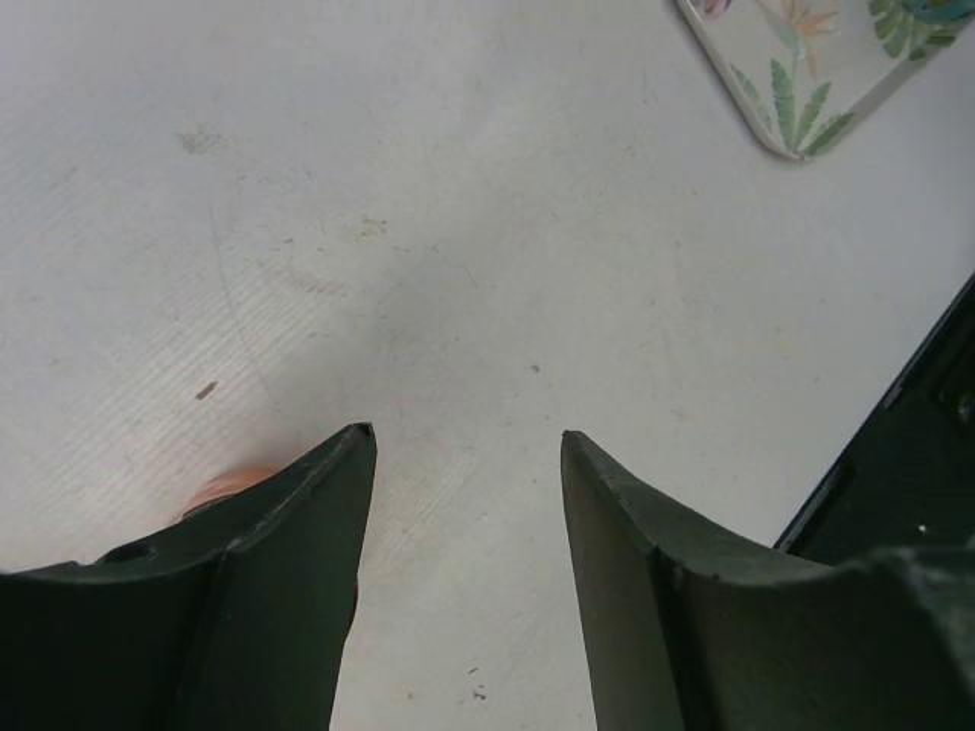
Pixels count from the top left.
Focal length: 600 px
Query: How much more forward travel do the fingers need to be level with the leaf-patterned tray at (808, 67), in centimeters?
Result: 35.9
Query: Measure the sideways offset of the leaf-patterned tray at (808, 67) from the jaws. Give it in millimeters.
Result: right by 231
